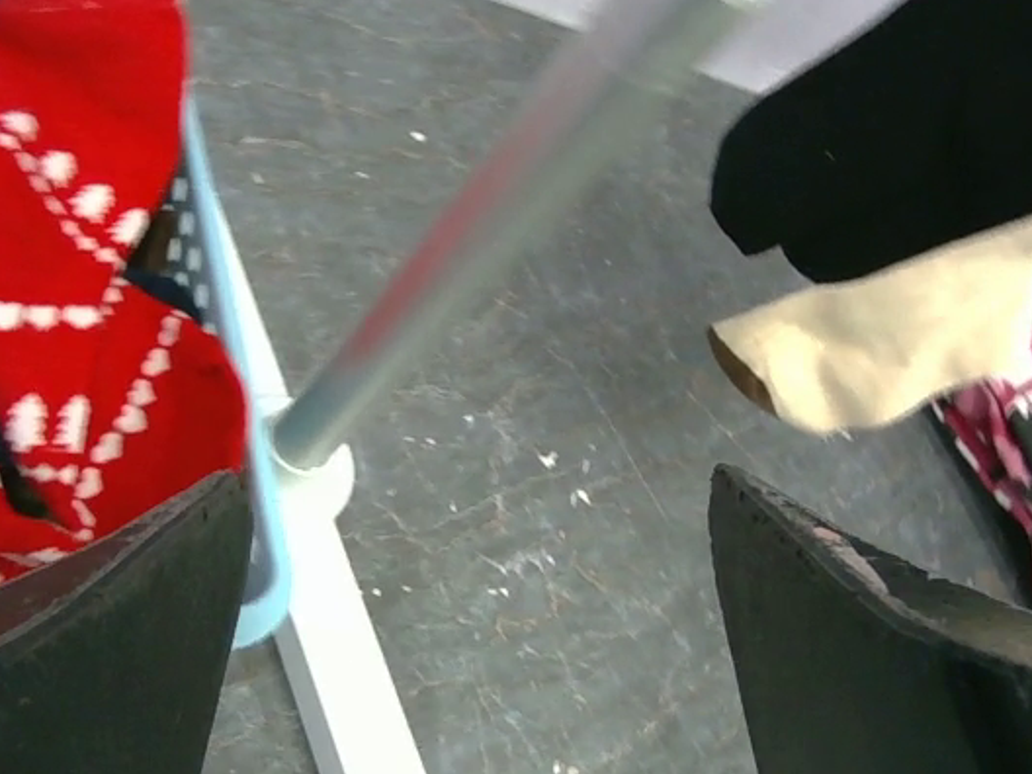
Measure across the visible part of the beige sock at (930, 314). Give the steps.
Physical size ~ 5.8 cm
Opposite edges: (910, 261), (957, 387)
Size in pixels = sqrt((957 - 910)**2 + (387 - 261)**2) = 134 px
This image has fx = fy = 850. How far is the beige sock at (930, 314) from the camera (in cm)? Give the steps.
Depth = focal length * physical size / size in pixels = 850 * 5.8 / 134 = 36.8 cm
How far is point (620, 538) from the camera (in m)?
0.421
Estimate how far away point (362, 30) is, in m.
0.506
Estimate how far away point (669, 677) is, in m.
0.396
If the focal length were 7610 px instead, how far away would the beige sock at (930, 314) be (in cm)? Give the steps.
Depth = focal length * physical size / size in pixels = 7610 * 5.8 / 134 = 329.4 cm
